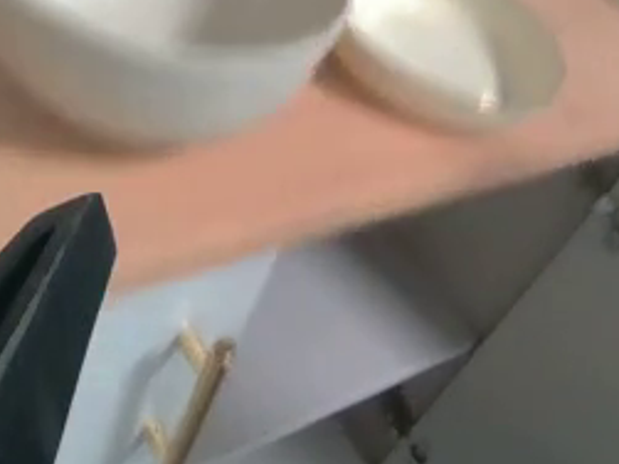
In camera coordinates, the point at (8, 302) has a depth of 4.2 inches.
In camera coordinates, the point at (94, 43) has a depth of 9.1 inches.
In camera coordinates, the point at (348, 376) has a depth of 28.8 inches.
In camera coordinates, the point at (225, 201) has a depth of 11.8 inches.
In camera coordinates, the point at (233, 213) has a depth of 11.7 inches.
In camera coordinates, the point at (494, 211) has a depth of 28.7 inches.
